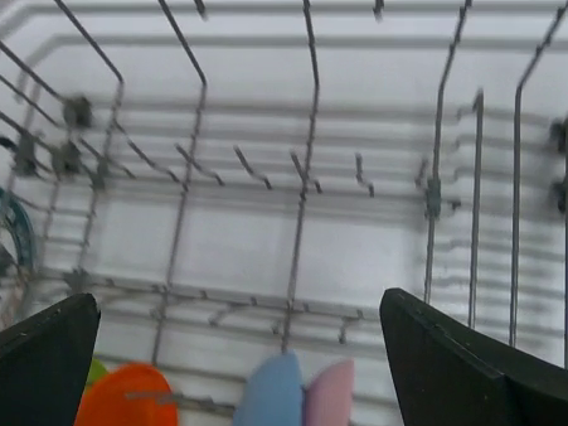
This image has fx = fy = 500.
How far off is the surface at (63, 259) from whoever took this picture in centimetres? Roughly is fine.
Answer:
48cm
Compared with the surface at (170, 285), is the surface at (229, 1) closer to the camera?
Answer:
no
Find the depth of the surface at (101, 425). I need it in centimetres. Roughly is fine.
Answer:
31cm
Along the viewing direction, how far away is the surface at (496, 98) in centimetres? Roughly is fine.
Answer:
47cm
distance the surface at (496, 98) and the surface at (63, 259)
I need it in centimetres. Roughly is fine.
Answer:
44cm
